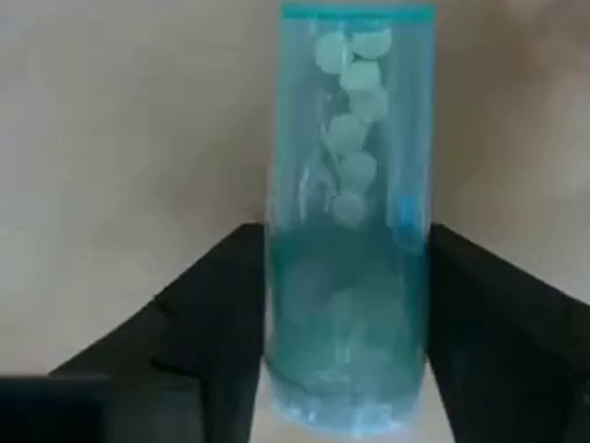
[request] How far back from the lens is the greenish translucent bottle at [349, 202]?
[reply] Looks like 9.2 centimeters.
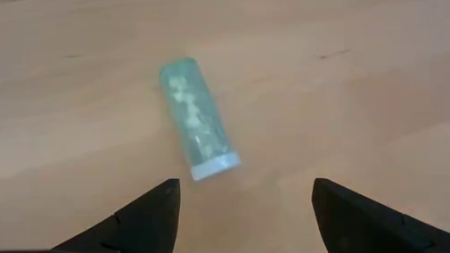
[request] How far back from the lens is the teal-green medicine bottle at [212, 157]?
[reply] Looks like 15.1 centimeters.
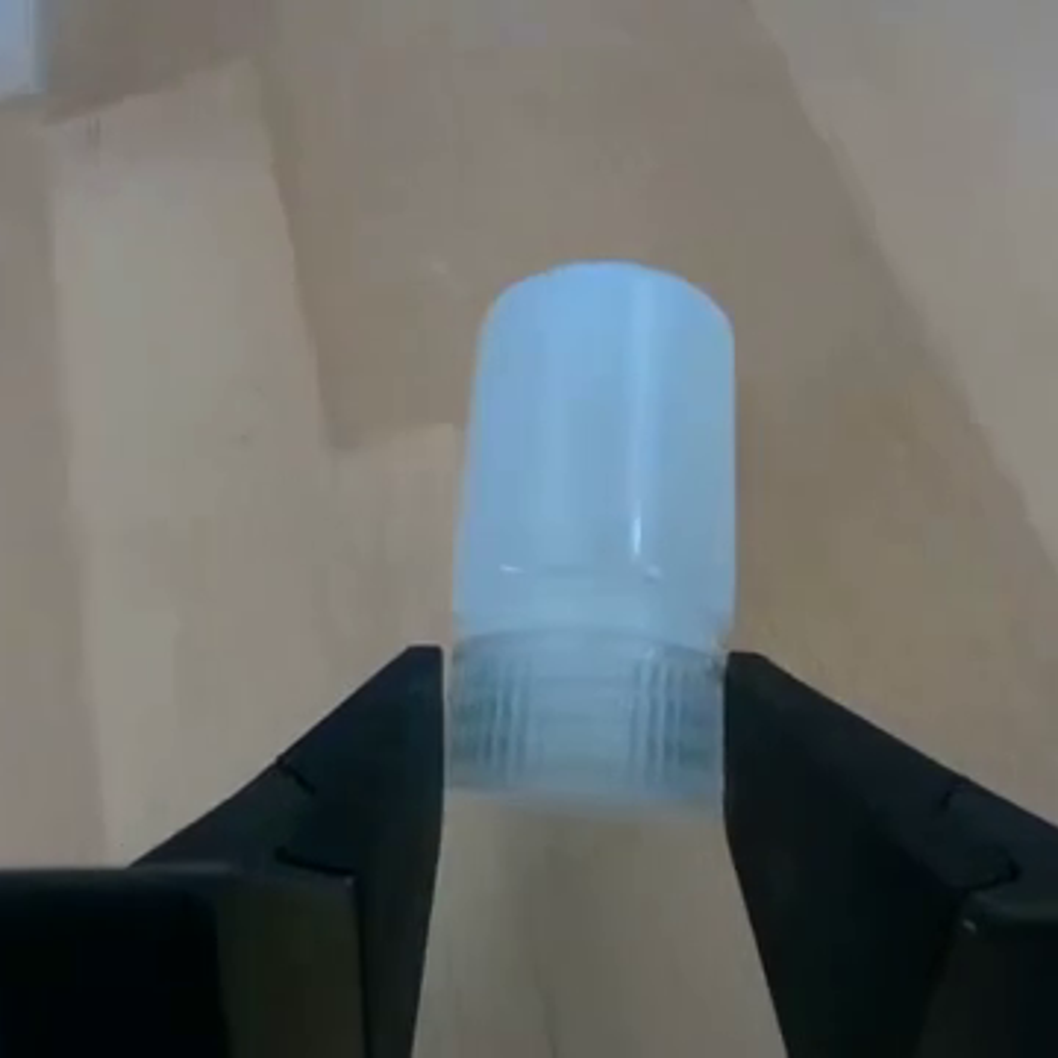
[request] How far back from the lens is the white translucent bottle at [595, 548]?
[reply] Looks like 10.2 centimeters.
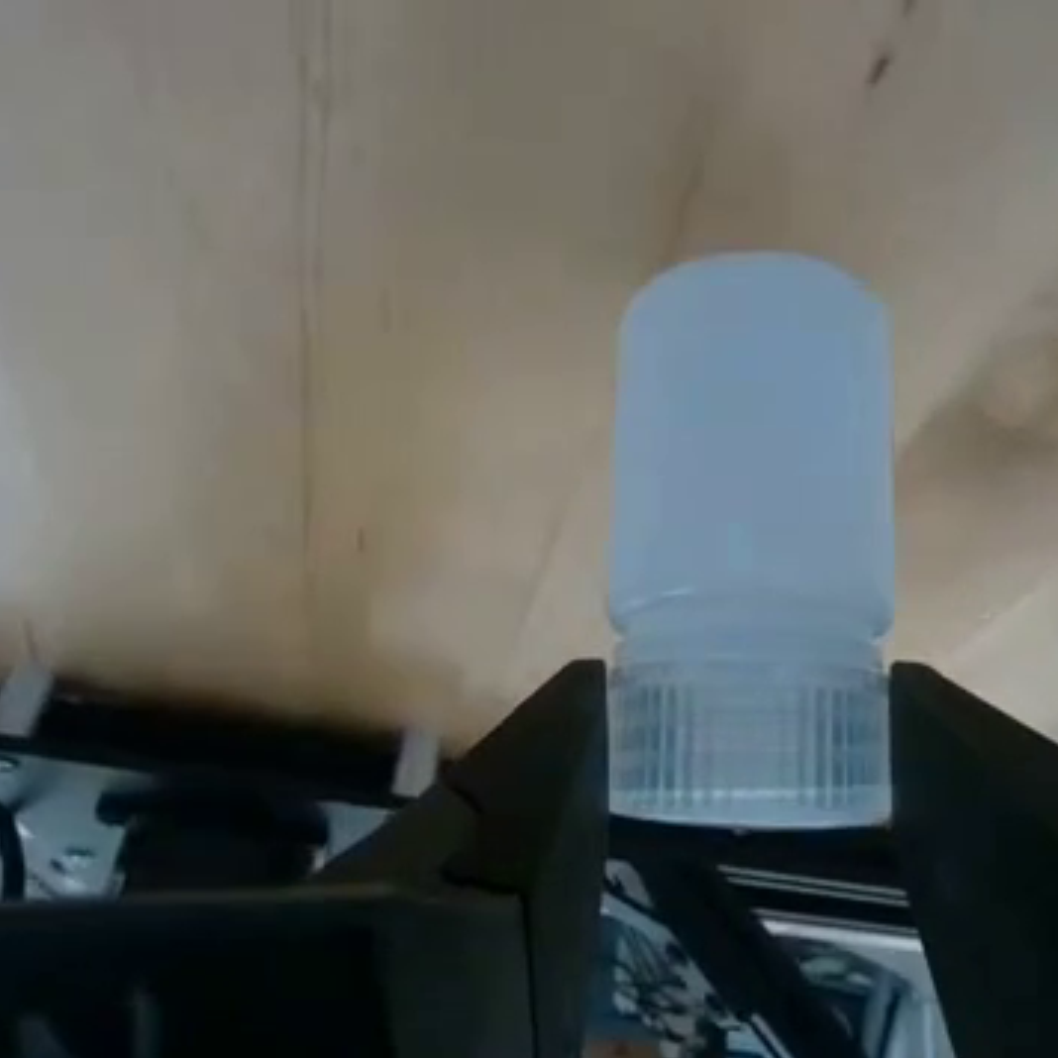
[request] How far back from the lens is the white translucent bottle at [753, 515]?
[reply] Looks like 10.4 centimeters.
